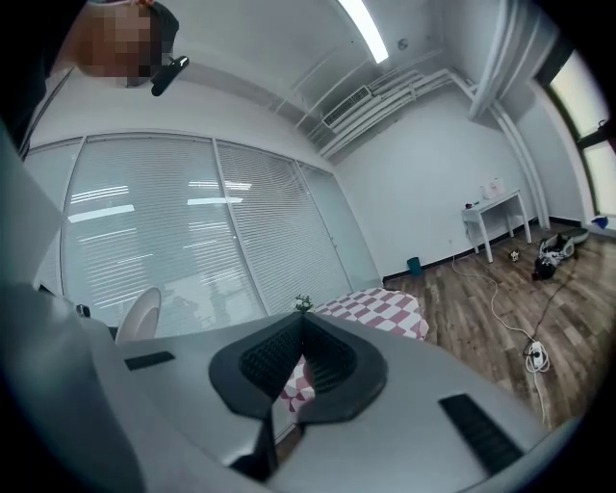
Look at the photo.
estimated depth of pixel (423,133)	174.7 centimetres
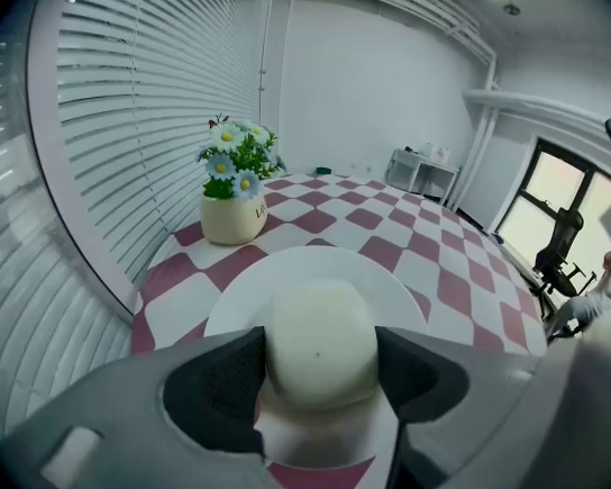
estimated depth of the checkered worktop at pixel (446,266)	24.7 centimetres
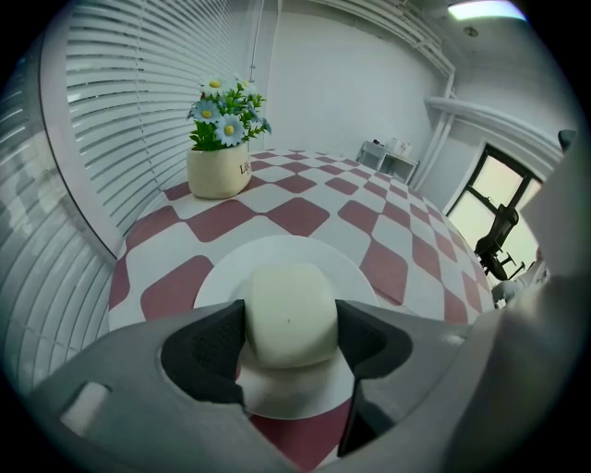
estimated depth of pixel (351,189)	30.4 centimetres
